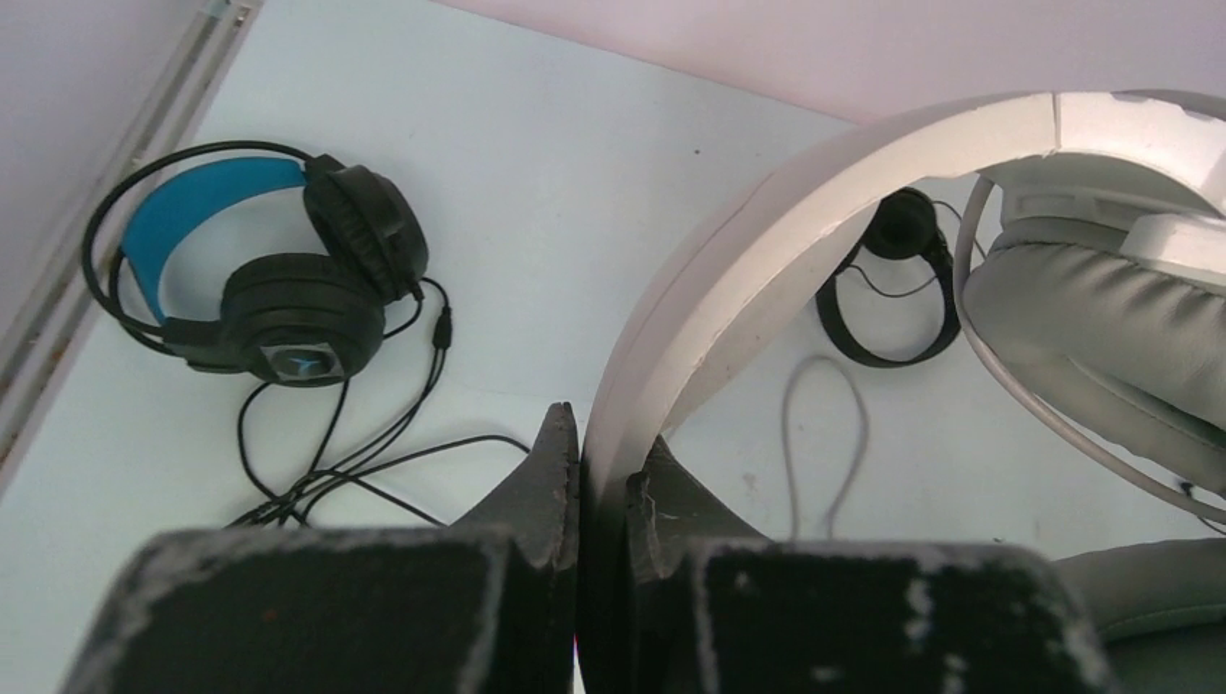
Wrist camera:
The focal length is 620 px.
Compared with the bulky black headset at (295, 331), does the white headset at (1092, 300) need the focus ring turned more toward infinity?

No

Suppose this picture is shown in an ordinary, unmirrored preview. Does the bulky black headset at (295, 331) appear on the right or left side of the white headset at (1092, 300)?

Left

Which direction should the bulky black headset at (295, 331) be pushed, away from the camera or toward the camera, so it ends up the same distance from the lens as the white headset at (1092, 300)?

Toward the camera

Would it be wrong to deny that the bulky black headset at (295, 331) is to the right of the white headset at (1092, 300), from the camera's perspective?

No

